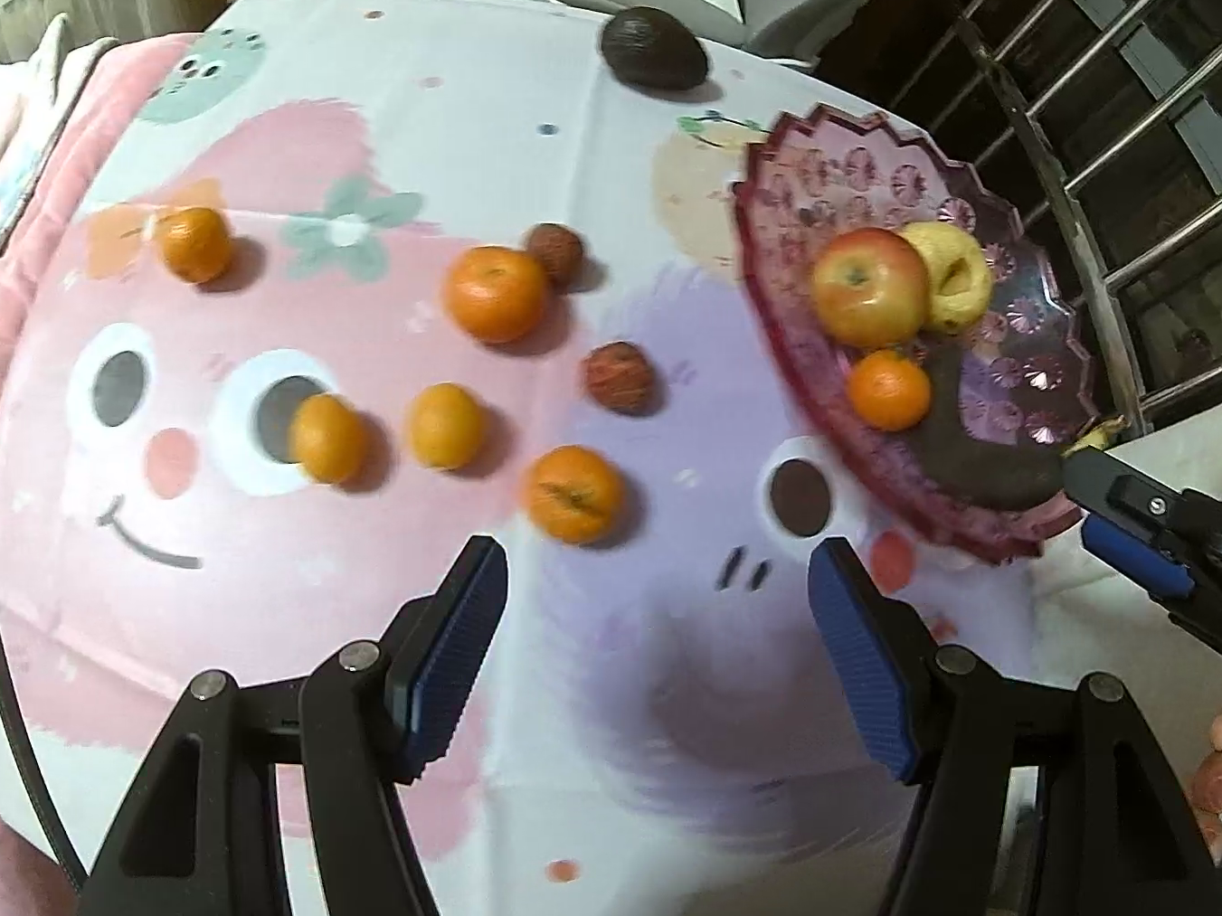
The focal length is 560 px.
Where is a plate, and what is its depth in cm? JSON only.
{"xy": [835, 174], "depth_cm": 30.8}
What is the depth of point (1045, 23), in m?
0.410
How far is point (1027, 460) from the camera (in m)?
0.222
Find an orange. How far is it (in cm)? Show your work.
Position in the image: (575, 494)
Edge pixels: (525, 473), (621, 516)
Span in the image = sqrt((621 - 525)^2 + (516 - 473)^2) = 105 px
Real span: about 4.1 cm
Distance from the camera = focal length * real span / span in the image = 560 * 4.1 / 105 = 21.9 cm
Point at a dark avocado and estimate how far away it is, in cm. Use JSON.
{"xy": [651, 49], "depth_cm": 31.2}
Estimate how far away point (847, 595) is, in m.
0.095
